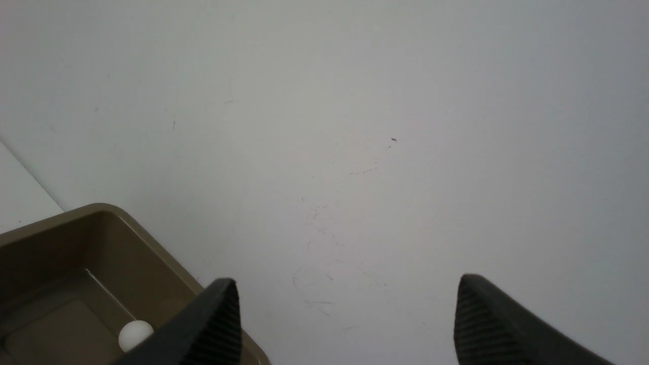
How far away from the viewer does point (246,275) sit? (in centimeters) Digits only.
55.1
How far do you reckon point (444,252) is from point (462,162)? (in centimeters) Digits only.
9.0
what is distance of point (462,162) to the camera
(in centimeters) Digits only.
41.9
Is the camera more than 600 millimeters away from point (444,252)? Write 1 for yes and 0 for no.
0
